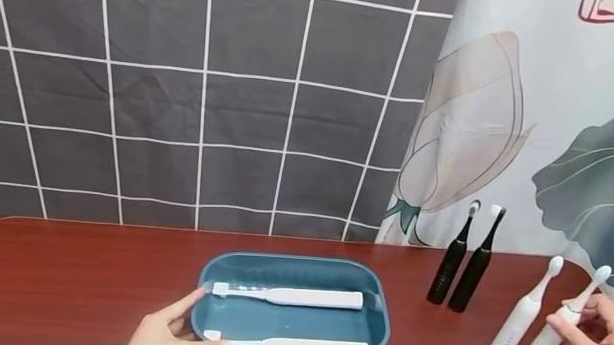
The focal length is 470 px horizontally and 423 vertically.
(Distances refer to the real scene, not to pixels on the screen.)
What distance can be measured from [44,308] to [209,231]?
268 millimetres

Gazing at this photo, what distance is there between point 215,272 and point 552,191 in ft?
1.77

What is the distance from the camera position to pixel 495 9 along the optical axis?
585 millimetres

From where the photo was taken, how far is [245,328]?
63.6cm

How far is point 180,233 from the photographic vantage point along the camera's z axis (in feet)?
2.52

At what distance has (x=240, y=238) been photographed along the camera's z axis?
78.4 centimetres

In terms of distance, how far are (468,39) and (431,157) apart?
205 millimetres

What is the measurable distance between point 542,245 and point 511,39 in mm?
401

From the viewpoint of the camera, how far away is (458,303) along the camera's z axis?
69.7 cm

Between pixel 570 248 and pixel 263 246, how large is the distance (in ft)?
1.74

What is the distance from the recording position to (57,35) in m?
0.57

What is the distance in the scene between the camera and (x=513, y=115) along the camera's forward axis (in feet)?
2.22

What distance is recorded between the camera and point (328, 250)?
0.81 meters

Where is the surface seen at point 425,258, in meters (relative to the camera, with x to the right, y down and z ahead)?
(0.201, 0.162, 0.814)

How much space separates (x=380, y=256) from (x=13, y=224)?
0.60 m

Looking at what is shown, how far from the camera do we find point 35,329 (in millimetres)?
565

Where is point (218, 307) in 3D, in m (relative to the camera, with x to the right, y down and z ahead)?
(-0.125, 0.212, 0.664)

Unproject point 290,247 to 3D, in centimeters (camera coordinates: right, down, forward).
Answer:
(-2.9, 14.1, 80.3)
